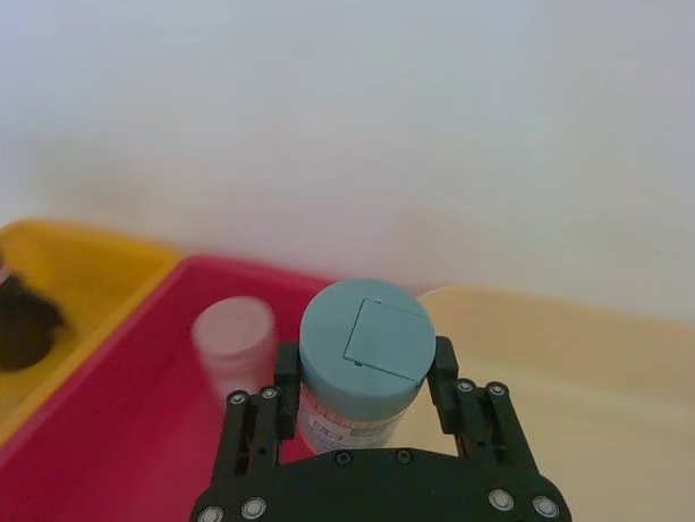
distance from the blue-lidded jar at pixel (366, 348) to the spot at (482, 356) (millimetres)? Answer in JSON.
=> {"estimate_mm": 233}
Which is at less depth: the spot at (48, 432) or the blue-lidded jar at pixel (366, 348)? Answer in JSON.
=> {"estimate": "blue-lidded jar at pixel (366, 348)"}
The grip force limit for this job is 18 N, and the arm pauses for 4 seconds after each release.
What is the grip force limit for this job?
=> The grip force limit is 18 N.
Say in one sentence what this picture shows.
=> A black gripper is holding a capped container above some colourful bins.
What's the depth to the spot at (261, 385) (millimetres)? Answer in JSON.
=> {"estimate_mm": 304}
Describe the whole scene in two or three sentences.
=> A two-fingered gripper holds a lidded container in front of a plain pale wall. Below it are several open bins side by side, and another container with a pale lid sits in the middle one. A dark, blurry object is in the bin on the left.
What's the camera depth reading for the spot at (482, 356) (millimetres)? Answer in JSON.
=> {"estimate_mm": 358}
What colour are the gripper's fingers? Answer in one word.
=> Black
